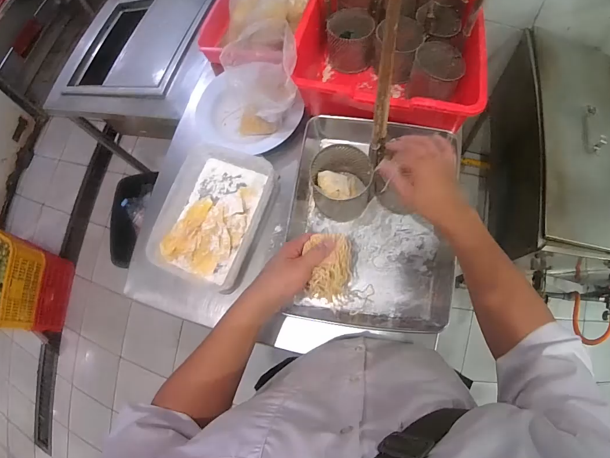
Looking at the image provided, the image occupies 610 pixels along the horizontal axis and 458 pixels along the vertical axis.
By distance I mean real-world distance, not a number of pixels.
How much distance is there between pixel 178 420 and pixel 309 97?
585 millimetres

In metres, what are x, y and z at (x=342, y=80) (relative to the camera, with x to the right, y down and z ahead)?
(0.078, -0.314, 0.712)

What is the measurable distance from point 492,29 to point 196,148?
88.6 centimetres

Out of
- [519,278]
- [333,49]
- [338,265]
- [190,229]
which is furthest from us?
[333,49]

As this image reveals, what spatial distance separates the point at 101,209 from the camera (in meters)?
1.675

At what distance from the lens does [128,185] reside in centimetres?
120.1

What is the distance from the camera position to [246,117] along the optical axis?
0.670 m

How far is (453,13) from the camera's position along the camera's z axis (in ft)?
2.071

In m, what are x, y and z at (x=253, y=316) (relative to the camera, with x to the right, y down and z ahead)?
(-0.065, 0.111, 0.442)

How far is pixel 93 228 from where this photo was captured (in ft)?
5.388

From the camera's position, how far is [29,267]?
4.203ft

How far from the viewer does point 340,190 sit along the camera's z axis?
2.069 feet

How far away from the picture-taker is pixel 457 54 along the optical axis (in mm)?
586

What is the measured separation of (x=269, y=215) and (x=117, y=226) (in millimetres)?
824

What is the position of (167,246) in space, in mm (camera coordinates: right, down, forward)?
(-246, 36, 609)

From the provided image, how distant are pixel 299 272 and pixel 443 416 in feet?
0.865

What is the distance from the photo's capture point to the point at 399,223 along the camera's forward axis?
620 mm

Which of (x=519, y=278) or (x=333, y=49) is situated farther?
(x=333, y=49)

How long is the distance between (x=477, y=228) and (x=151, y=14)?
1.012 meters

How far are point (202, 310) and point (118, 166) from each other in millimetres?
1468

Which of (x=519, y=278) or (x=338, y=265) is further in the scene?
(x=338, y=265)

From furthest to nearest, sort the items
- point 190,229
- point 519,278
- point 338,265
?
point 190,229 → point 338,265 → point 519,278
